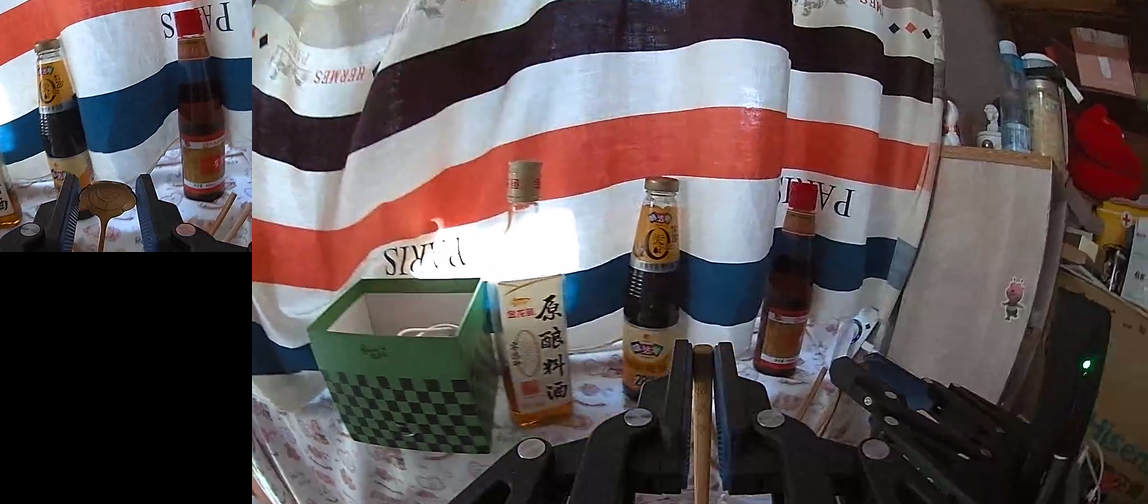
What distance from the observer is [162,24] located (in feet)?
1.03

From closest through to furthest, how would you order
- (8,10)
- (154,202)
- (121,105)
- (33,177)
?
(154,202) < (121,105) < (8,10) < (33,177)

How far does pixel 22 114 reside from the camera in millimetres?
339

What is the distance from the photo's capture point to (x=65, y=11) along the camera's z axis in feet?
0.78

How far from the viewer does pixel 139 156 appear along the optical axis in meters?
0.29

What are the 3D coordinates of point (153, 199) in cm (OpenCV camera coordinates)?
(1.2, 3.1, 10.4)

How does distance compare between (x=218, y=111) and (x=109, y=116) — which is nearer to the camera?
(x=109, y=116)

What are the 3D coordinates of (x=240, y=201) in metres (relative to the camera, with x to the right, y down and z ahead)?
(0.162, 0.106, 0.322)

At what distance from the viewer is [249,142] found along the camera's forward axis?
12.04 inches

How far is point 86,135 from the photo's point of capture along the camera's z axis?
29.3 centimetres

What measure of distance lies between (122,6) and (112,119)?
0.12 metres

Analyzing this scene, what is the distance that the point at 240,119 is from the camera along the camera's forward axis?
0.30 meters

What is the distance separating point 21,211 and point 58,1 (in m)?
0.30

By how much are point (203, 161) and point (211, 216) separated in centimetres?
7.5

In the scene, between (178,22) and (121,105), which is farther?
(178,22)

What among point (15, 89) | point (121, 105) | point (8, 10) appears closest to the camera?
point (121, 105)

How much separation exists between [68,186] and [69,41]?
188mm

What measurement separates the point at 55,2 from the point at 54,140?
16.6cm

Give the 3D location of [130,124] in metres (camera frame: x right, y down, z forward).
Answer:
(0.005, -0.002, 0.274)

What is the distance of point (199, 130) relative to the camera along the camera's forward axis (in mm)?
318

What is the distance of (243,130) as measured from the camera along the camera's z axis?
11.91 inches

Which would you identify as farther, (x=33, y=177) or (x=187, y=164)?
(x=33, y=177)

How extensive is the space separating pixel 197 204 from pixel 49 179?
0.25 m
